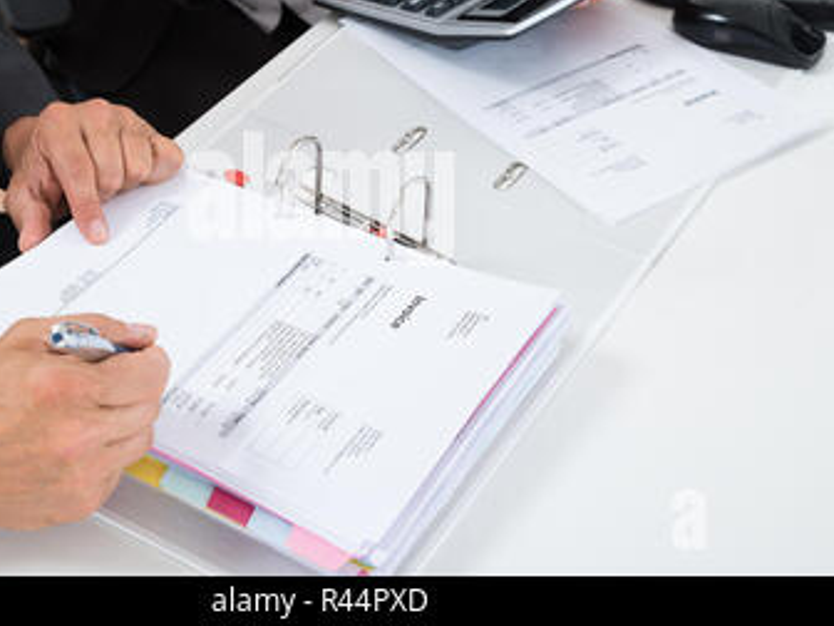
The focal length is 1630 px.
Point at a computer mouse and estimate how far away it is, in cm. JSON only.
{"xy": [750, 28], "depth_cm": 102.4}
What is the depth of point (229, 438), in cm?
78.5
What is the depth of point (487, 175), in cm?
95.7
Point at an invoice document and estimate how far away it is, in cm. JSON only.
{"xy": [289, 346], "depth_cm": 82.1}
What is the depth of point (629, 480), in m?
0.797
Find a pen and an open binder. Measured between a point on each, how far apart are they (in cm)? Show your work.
Pen: pixel (83, 341), depth ≈ 75.6 cm
Open binder: pixel (482, 239), depth ≈ 91.5 cm
Offset in the image plane ≈ 20.7 cm
Depth offset = 91.5 − 75.6 = 15.9 cm
Straight-line distance = √(offset in the image plane² + depth offset²) = √(20.7² + 15.9²) = 26.1 cm
